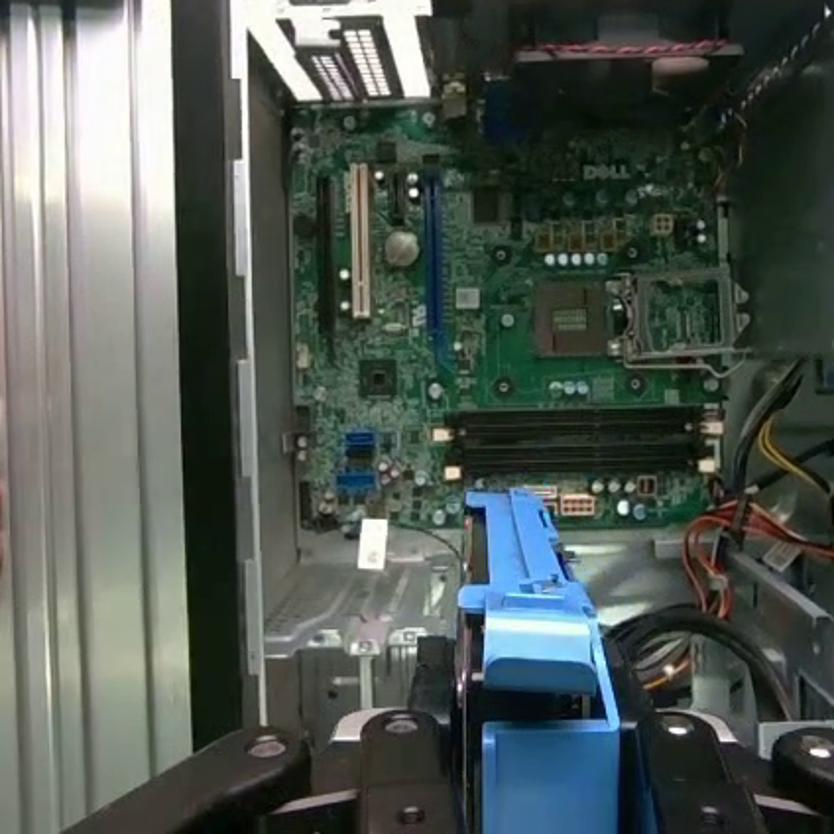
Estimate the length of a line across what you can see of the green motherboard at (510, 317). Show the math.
Real size: about 24.4 cm
Endpoints: (294, 319), (735, 316)
Size in pixels = sqrt((735 - 294)^2 + (319 - 316)^2) = 441 px
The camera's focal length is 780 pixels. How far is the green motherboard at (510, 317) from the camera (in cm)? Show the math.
Distance = focal length * real size / size in pixels = 780 * 24.4 / 441 = 43.2 cm
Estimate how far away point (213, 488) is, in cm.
29.0
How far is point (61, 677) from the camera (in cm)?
46.7
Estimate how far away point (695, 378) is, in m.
0.443
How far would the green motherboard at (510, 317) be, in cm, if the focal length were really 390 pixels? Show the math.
Distance = focal length * real size / size in pixels = 390 * 24.4 / 441 = 21.6 cm
